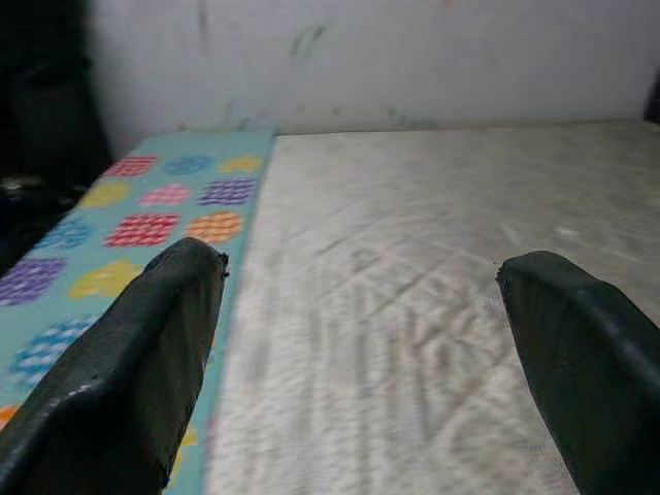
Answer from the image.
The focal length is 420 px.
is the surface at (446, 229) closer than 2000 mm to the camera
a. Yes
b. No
a. Yes
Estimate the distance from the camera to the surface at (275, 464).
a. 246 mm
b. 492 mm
b. 492 mm
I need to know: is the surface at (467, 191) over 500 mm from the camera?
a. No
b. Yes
b. Yes
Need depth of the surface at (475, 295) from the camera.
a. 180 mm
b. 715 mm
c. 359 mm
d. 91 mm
b. 715 mm
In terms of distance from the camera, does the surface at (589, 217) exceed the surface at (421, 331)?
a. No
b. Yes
b. Yes
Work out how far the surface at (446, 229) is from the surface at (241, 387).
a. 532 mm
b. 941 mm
a. 532 mm
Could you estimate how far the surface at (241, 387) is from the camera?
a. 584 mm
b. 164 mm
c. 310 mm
a. 584 mm
